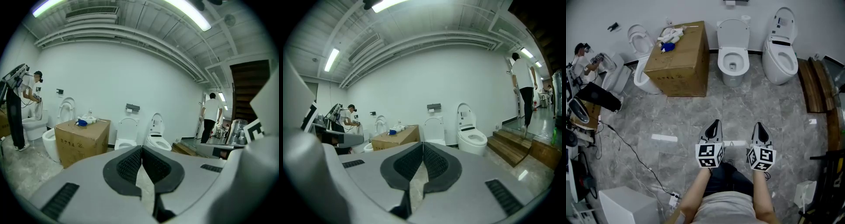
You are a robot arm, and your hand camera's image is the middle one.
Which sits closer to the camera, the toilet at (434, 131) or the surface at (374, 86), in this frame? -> The toilet at (434, 131)
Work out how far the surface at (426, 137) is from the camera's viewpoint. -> 114 centimetres
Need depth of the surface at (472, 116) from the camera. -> 118 centimetres
